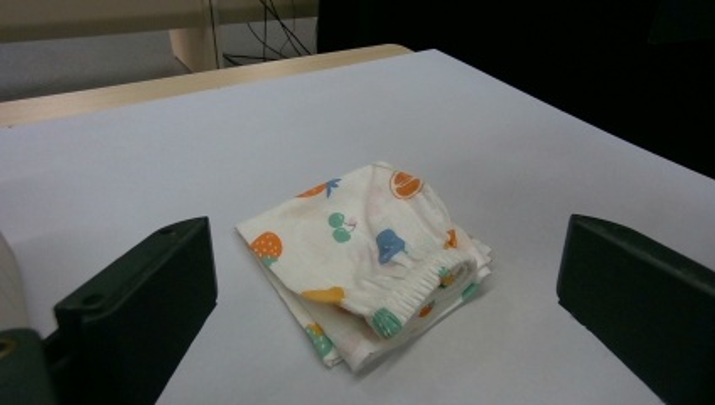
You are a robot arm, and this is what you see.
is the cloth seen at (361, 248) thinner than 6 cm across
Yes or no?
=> No.
